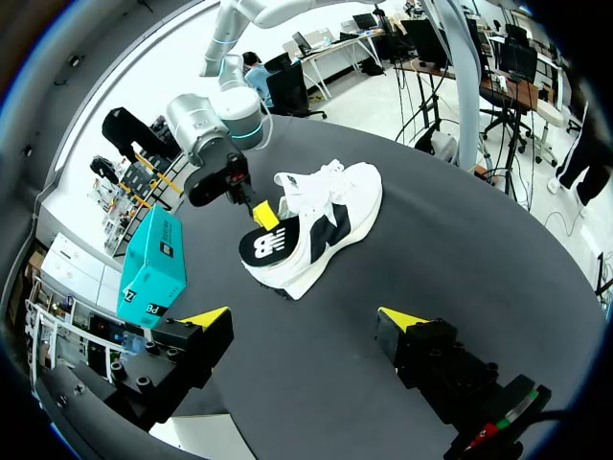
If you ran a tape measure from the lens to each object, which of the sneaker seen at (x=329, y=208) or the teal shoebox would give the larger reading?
the teal shoebox

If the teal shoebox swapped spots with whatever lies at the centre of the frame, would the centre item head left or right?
left

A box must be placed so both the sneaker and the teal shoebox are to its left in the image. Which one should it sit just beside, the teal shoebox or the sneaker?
the sneaker

